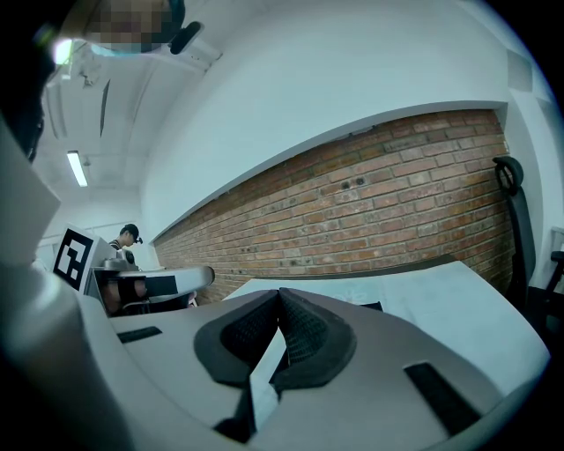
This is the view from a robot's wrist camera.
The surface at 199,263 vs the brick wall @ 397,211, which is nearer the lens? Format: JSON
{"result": "brick wall @ 397,211"}
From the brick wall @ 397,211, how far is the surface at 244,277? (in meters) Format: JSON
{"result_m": 1.08}
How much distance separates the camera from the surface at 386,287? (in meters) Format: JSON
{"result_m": 0.41}
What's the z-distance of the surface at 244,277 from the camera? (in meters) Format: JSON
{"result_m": 1.00}
